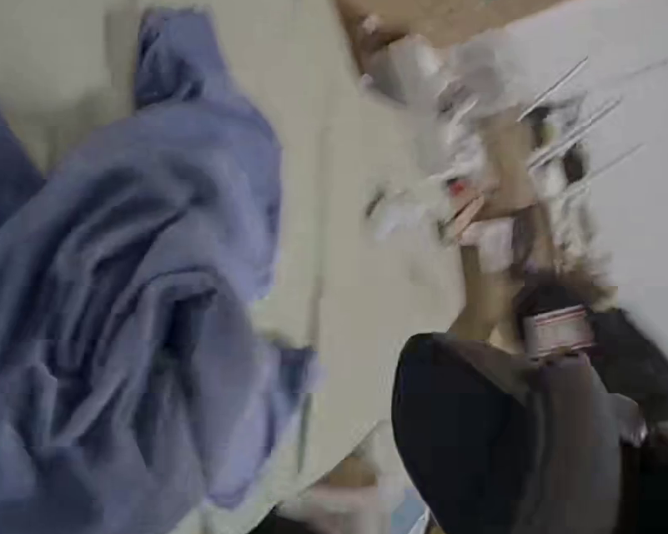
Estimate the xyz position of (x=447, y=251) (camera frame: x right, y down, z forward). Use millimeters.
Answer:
(244, -23, 1029)

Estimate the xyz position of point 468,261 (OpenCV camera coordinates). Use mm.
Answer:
(328, 0, 1165)

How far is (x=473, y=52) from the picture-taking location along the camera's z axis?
1.237m

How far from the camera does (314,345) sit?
448 mm

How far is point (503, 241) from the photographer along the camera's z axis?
5.144ft

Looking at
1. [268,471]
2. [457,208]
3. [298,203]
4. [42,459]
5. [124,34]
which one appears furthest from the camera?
[457,208]

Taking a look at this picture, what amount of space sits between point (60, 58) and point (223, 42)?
0.590 feet

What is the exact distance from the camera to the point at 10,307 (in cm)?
16.4

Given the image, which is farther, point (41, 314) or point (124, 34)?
point (124, 34)

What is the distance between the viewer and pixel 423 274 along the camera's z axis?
0.832 m

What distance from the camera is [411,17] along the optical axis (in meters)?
0.835

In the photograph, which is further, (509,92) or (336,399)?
(509,92)

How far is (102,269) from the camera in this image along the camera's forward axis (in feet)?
0.627

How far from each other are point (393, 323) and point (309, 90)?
335mm

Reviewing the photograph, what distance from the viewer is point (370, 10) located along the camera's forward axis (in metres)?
0.768

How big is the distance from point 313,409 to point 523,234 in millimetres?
1418

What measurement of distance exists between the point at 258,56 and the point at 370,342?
14.06 inches

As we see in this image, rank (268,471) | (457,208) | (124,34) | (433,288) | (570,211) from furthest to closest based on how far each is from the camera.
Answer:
(570,211) > (457,208) > (433,288) > (268,471) > (124,34)

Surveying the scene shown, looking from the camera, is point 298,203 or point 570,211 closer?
point 298,203

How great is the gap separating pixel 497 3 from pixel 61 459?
101.6 centimetres

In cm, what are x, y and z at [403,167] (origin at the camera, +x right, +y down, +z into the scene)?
(12.6, -16.8, 83.6)

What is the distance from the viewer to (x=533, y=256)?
66.84 inches

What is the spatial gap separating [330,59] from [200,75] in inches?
14.06
